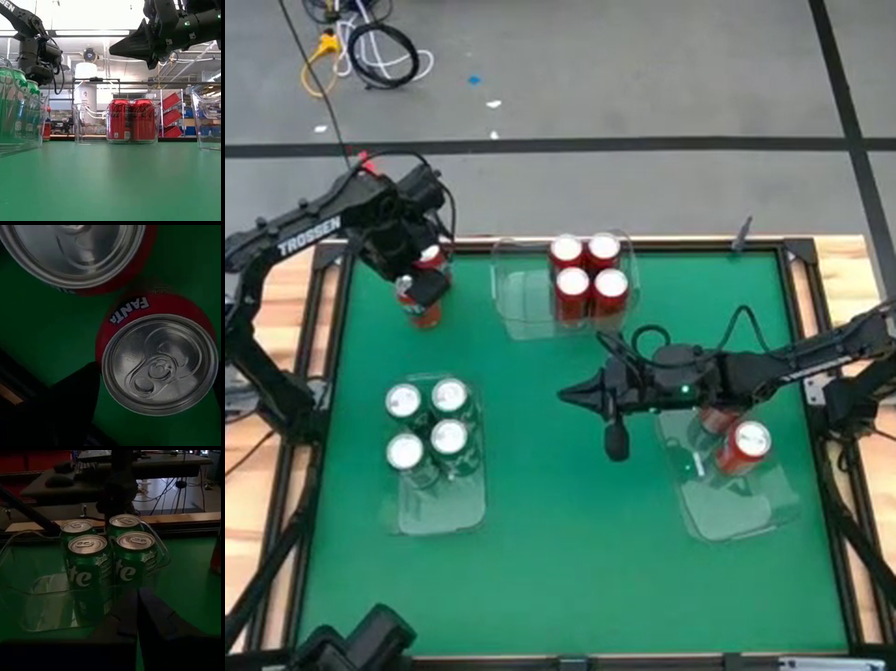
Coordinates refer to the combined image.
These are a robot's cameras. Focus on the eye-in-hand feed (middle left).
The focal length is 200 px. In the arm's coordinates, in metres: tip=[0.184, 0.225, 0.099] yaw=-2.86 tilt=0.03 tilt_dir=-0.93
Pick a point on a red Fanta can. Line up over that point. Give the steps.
Red Fanta can: pixel (156, 357)
Spot straight below the gripper: (153, 372)
Error right in the picture ≈ 0.000 m
Error up in the picture ≈ 0.015 m
Picture right, in the arm's axes = (cos(yaw), sin(yaw)) = (cos(-2.86), sin(-2.86)) = (-0.961, -0.278)
Picture up, in the arm's axes = (-sin(yaw), cos(yaw)) = (0.278, -0.961)
Move = error right × picture right + error up × picture up = 0.000 × (-0.961, -0.278) + 0.015 × (0.278, -0.961) = (0.004, -0.014) m
Goal = tip + move = (0.184, 0.225) + (0.004, -0.014) = (0.188, 0.211) m
Length of the move = √(0.004² + (-0.014)²) = 0.015 m
Lined up before the move (within 0.02 m)? 0.015 < 0.02, so yes
